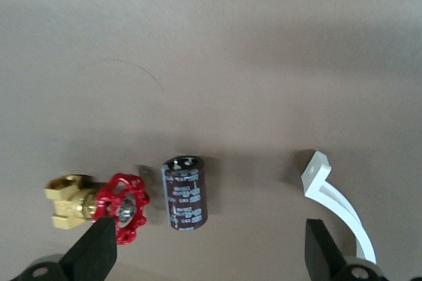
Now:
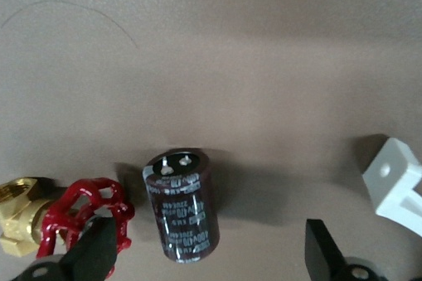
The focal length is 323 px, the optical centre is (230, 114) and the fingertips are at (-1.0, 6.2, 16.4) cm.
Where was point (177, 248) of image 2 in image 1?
[180, 219]
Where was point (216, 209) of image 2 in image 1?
[206, 196]
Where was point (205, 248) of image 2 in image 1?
[198, 220]
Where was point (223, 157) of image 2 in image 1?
[213, 162]
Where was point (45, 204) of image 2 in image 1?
[89, 191]
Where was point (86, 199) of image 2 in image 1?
[123, 185]
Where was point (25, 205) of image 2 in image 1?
[75, 192]
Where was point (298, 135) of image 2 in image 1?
[260, 148]
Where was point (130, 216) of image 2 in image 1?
[146, 202]
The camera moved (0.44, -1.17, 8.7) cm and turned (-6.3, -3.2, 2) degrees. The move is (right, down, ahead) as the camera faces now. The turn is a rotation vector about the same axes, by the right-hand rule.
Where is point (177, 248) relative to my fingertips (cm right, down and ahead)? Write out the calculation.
Same point in image 1: (180, 219)
Lens distortion: small
Corrected for the turn = (180, 219) rotated by (6.3, 3.2, -2) degrees = (202, 182)
Disparity in y = 182 − 248 = -66 px
Pixels from centre = 182 − 114 = 68 px
Depth = (focal length × move down − pixels from centre × move ahead) ÷ disparity = (323 × (-1.17) − 68 × 8.7) ÷ (-66) = (-377.91 − 591.6) ÷ (-66) = -969.51 ÷ (-66) = 14.7 cm
Right of the camera = (x − centre x) × depth ÷ focal length = (177 − 230) × 14.7 ÷ 323 = -2.4 cm
Down from the camera = (y − centre y) × depth ÷ focal length = (248 − 114) × 14.7 ÷ 323 = 6.1 cm
From the fingertips = (right, down, depth) − fingertips = (-2.4, 6.1, 14.7) − (-1.0, 6.2, 16.4) = (-1.4, -0.1, -1.7) cm
Would the fingertips close on that exact spot? yes
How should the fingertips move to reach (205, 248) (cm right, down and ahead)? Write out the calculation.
Same point in image 1: (198, 220)
Lens distortion: small
Corrected for the turn = (198, 220) rotated by (6.3, 3.2, -2) degrees = (220, 182)
Disparity in y = 182 − 248 = -66 px
Pixels from centre = 182 − 114 = 68 px
Depth = (focal length × move down − pixels from centre × move ahead) ÷ disparity = (323 × (-1.17) − 68 × 8.7) ÷ (-66) = (-377.91 − 591.6) ÷ (-66) = -969.51 ÷ (-66) = 14.7 cm
Right of the camera = (x − centre x) × depth ÷ focal length = (205 − 230) × 14.7 ÷ 323 = -1.1 cm
Down from the camera = (y − centre y) × depth ÷ focal length = (248 − 114) × 14.7 ÷ 323 = 6.1 cm
From the fingertips = (right, down, depth) − fingertips = (-1.1, 6.1, 14.7) − (-1.0, 6.2, 16.4) = (-0.1, -0.1, -1.7) cm
Would the fingertips close on that exact spot? yes
